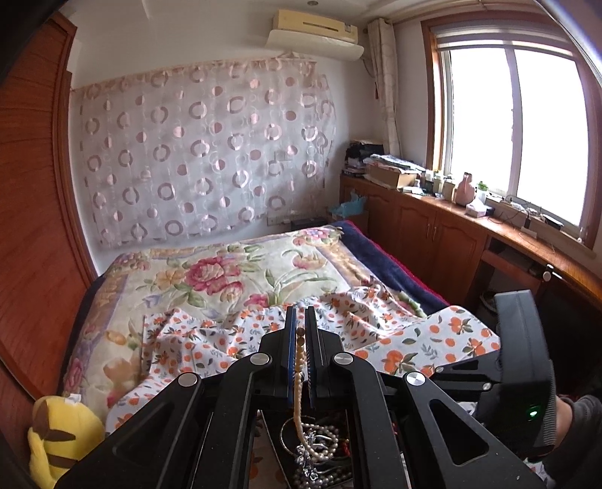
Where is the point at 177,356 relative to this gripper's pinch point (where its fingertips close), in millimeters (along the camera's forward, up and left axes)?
(394, -239, 337)

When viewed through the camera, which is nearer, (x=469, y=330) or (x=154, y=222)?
(x=469, y=330)

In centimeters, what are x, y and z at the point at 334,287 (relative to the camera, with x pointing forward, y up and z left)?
(92.4, -12.6, -13.5)

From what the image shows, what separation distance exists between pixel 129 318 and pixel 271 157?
163.1 centimetres

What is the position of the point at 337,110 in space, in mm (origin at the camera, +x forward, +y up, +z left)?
(1839, 1367, -342)

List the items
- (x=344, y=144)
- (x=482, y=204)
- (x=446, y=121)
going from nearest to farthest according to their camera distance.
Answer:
(x=482, y=204) → (x=446, y=121) → (x=344, y=144)

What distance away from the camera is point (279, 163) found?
1.88 meters

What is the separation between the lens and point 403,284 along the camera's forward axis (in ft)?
3.10

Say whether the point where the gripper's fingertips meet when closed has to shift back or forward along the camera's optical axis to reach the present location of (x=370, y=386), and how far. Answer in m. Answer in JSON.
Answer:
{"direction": "back", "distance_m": 0.067}

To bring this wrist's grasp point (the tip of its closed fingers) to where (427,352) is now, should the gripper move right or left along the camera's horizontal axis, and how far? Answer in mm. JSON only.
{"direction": "right", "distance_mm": 210}

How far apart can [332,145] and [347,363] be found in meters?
2.20

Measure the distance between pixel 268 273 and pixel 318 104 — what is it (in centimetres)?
162.5

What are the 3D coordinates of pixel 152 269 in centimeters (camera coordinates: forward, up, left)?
(97.7, -6.8, 73.5)

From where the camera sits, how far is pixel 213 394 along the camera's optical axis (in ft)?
0.21

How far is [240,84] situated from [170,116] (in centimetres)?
61.5

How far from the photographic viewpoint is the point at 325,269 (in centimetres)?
104.9

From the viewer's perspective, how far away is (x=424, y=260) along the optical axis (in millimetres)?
1446

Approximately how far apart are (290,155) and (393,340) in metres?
1.85

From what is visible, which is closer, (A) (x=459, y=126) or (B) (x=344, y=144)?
(A) (x=459, y=126)

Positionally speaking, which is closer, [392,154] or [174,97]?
[174,97]

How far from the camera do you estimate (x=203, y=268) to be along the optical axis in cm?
104.0

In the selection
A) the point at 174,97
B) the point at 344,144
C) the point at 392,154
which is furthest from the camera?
the point at 344,144

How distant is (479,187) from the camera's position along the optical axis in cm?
119.0

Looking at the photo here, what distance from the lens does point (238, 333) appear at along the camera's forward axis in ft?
2.29

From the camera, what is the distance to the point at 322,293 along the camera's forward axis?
0.90 meters

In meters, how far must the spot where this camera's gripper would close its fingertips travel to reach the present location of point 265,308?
0.71

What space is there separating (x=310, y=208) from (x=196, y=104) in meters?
1.40
